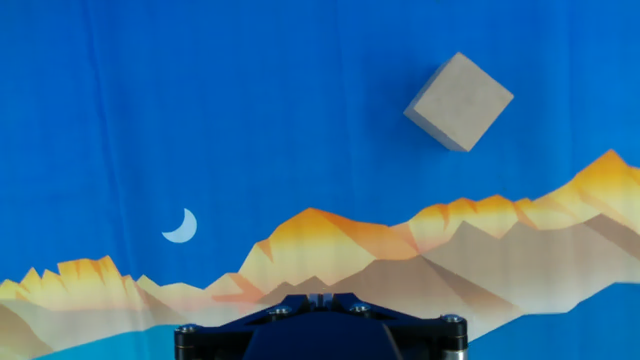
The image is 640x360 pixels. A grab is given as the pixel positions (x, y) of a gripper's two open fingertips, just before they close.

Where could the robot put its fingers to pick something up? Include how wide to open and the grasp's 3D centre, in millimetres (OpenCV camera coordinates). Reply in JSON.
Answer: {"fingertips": [[417, 76], [489, 134]], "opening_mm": 82, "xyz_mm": [116, -72, 403]}

